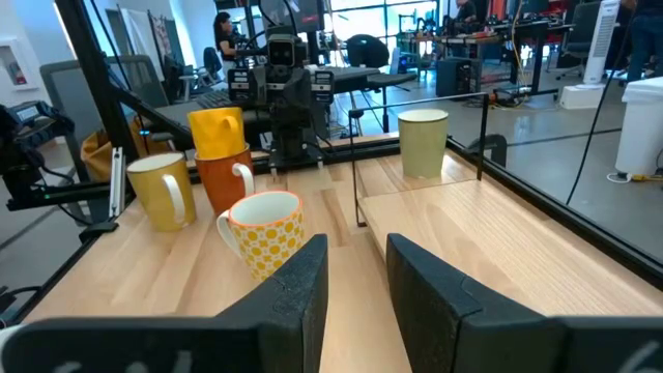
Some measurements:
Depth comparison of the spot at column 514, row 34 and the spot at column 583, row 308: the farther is the spot at column 514, row 34.
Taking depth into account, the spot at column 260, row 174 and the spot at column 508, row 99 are 4.43m apart.
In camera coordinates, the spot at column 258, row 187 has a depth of 0.71m.
